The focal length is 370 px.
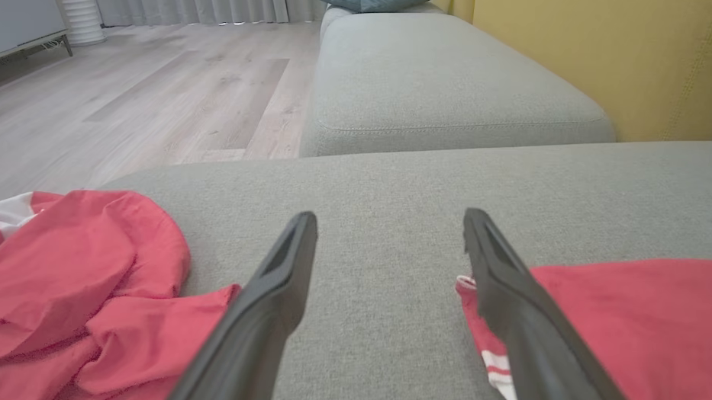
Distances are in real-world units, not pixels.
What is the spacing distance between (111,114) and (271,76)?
2.495ft

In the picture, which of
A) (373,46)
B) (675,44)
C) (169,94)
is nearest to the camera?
(675,44)

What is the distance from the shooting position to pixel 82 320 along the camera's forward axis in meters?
0.22

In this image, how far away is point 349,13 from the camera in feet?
5.10

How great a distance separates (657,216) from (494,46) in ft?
2.69

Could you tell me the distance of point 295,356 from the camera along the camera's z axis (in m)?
0.23

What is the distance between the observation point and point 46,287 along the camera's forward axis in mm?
246

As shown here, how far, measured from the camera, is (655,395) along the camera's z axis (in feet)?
0.54

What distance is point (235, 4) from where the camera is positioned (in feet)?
11.13

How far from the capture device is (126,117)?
158.7 cm

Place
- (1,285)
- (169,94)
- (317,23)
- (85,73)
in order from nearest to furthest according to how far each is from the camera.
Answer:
(1,285), (169,94), (85,73), (317,23)

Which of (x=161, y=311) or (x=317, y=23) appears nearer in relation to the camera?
(x=161, y=311)

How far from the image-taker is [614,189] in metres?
0.34

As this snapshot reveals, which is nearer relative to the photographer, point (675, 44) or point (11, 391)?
point (11, 391)

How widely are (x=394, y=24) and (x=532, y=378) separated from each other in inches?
52.69

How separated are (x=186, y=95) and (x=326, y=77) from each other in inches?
48.79

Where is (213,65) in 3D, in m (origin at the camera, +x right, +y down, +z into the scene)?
(-0.843, -0.803, 2.249)

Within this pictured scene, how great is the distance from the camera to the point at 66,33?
2.50 metres

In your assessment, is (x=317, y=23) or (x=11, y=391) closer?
(x=11, y=391)

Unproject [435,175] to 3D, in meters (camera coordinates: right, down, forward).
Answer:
(0.084, -0.026, 0.388)

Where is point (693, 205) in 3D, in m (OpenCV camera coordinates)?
(0.309, 0.005, 0.309)

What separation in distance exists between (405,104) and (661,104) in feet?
1.42

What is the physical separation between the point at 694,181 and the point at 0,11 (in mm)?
2949
